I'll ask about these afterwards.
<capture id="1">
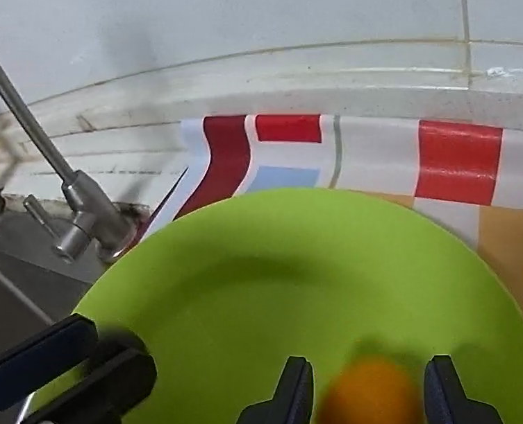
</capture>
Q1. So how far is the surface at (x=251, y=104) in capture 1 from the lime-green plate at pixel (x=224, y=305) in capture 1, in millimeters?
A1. About 122 millimetres

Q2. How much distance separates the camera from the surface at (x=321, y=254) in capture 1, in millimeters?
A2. About 180 millimetres

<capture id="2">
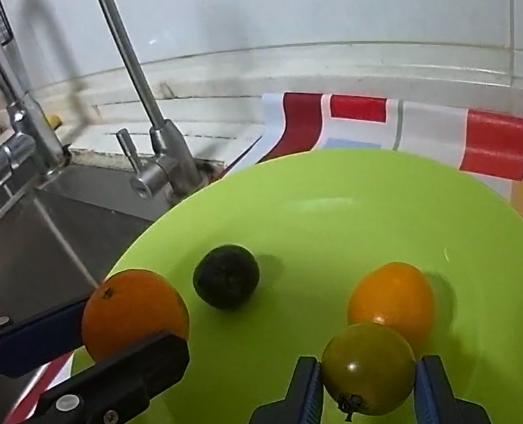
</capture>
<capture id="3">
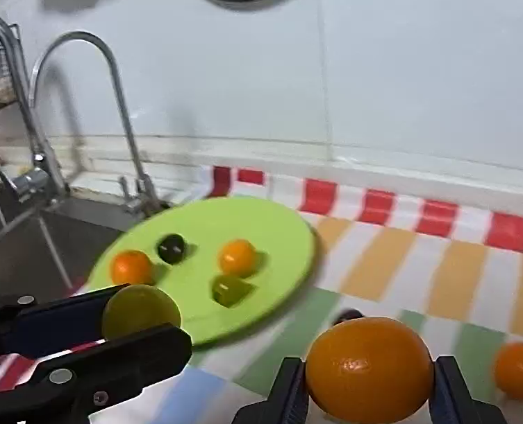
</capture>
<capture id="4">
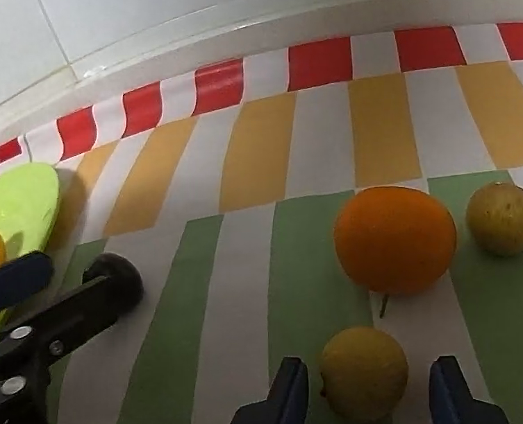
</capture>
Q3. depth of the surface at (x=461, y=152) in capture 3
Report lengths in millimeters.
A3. About 389 millimetres

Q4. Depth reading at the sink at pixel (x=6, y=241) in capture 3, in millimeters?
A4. About 628 millimetres

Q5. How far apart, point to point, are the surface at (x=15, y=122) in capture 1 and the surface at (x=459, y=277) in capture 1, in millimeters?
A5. About 494 millimetres

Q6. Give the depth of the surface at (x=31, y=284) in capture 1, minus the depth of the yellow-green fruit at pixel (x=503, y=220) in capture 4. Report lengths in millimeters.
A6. 188 millimetres

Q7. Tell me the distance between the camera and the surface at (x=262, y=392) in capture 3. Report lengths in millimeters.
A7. About 273 millimetres

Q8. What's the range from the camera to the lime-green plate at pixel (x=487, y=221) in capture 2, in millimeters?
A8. About 171 millimetres

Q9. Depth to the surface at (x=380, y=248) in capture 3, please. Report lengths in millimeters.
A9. About 391 millimetres

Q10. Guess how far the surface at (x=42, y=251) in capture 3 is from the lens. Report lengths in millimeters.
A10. About 572 millimetres

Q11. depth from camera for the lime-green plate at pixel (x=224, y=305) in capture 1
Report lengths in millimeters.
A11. About 191 millimetres

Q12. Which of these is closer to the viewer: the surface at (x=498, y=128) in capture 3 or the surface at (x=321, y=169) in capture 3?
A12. The surface at (x=498, y=128) in capture 3

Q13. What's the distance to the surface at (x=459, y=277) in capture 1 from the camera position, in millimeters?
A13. About 141 millimetres

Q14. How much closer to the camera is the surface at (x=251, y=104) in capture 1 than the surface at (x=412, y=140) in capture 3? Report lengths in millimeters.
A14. 163 millimetres

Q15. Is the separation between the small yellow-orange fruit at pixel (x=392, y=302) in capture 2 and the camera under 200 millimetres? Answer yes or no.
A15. Yes

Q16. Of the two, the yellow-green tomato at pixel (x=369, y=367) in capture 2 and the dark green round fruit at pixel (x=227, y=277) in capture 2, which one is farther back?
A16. The dark green round fruit

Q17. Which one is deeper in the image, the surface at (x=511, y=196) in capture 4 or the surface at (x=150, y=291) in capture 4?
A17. The surface at (x=150, y=291) in capture 4

